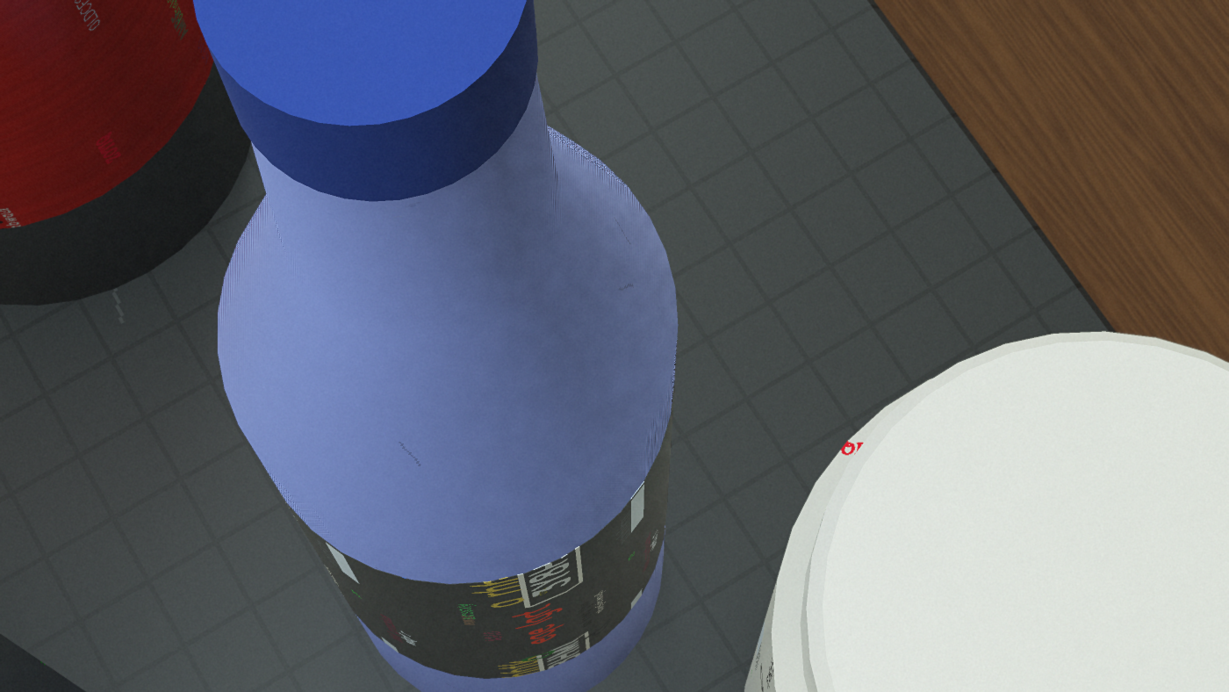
Operator: Which of the bottle located at x=448, y=338 or the point at x=651, y=495 is the shorter distance from the camera?
(1) the bottle located at x=448, y=338 (2) the point at x=651, y=495
Robot: (1)
Operator: What's the distance from my viewpoint to the point at x=236, y=127?
(1) 0.090 meters (2) 0.195 meters (3) 0.041 meters (4) 0.421 meters
Robot: (4)
Operator: If I'm looking through this camera, how far away is the point at x=1206, y=524?
(1) 0.287 meters (2) 0.159 meters
Robot: (1)
Operator: Find the distance between the bottle located at x=448, y=338 and the point at x=416, y=408. Answer in m.
Robot: 0.013 meters
Operator: What depth would a depth sensor at the camera report for the point at x=1208, y=560?
(1) 1.151 meters (2) 0.142 meters (3) 0.573 meters (4) 0.285 meters
Robot: (4)
